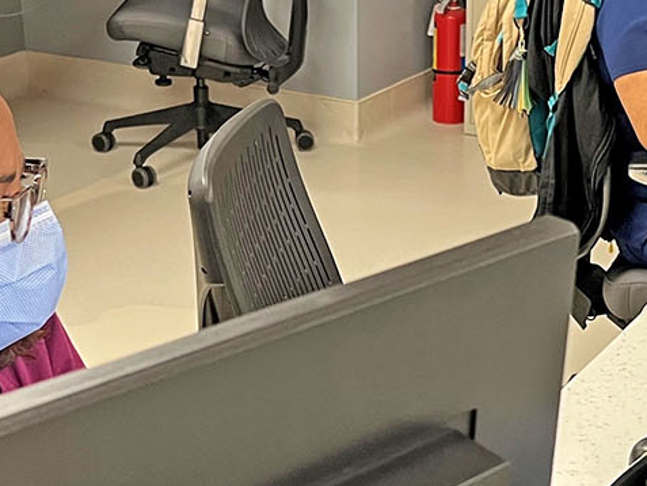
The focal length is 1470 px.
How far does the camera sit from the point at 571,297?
79 centimetres

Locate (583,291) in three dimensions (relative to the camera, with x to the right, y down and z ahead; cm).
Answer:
(46, 9, 259)

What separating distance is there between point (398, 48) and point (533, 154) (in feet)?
8.19

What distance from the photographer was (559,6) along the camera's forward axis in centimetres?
238

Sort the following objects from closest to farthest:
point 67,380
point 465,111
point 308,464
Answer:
1. point 67,380
2. point 308,464
3. point 465,111

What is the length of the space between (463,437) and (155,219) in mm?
3580

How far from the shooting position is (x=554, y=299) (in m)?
0.78

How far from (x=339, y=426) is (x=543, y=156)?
188 centimetres

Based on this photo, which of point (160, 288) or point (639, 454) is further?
point (160, 288)

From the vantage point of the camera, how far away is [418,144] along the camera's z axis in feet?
16.1

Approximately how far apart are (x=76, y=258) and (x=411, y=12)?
1.66 meters

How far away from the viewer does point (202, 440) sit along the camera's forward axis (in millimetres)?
627

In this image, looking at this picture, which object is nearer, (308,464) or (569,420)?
(308,464)

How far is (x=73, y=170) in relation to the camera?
15.3ft

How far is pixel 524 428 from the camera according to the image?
788 mm

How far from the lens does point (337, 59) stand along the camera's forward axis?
4858 millimetres

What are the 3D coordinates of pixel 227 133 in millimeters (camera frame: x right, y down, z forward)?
(-89, -102, 1374)

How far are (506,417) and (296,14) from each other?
12.6ft

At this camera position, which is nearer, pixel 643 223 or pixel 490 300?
pixel 490 300

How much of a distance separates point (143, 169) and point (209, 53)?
1.34 feet

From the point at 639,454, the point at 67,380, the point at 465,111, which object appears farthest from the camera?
the point at 465,111

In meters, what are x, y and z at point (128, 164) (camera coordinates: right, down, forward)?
(-0.62, -0.25, 4.70)

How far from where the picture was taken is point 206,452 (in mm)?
631
